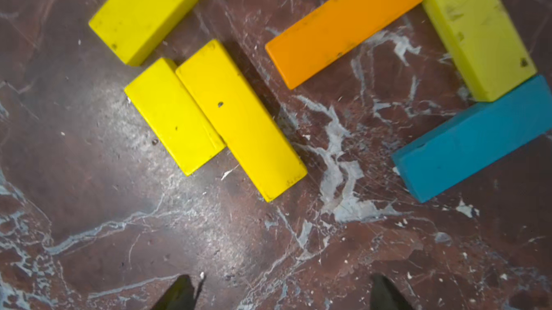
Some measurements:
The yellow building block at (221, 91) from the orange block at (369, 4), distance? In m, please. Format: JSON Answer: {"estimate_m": 0.094}
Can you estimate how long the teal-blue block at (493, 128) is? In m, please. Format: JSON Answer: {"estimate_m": 0.093}
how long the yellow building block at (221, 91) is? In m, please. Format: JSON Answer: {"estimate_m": 0.089}
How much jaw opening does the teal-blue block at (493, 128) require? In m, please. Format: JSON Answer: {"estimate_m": 0.032}
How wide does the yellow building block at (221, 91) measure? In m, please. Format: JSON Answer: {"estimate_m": 0.030}
